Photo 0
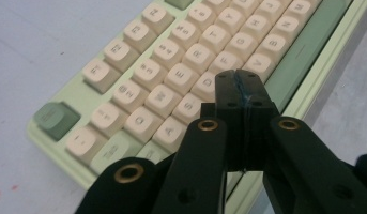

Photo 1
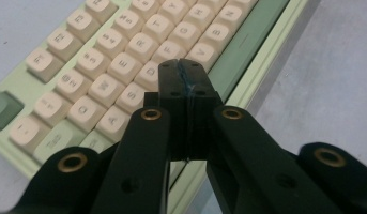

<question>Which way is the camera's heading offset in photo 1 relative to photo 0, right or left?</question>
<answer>right</answer>
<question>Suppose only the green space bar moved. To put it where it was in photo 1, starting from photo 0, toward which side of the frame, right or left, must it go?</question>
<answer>left</answer>
